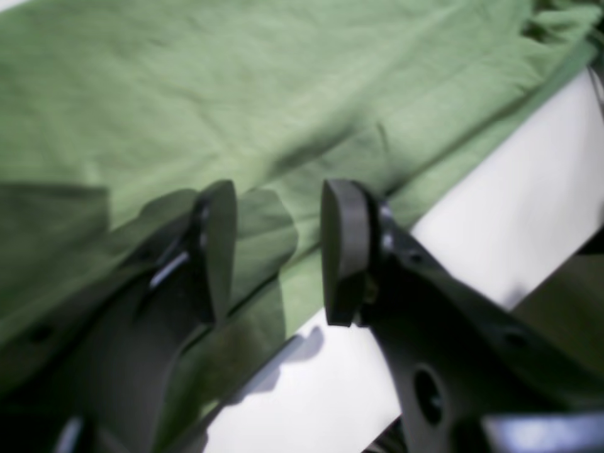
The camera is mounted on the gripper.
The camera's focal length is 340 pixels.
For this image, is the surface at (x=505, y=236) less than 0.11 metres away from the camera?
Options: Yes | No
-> No
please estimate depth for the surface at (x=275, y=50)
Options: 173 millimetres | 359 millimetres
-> 173 millimetres
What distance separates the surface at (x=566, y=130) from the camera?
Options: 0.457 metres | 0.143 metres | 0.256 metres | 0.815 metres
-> 0.256 metres
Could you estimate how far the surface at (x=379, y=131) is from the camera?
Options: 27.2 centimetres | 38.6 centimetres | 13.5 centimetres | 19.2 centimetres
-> 19.2 centimetres
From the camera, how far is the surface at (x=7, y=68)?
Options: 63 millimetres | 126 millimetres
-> 126 millimetres
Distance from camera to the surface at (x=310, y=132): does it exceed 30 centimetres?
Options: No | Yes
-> No
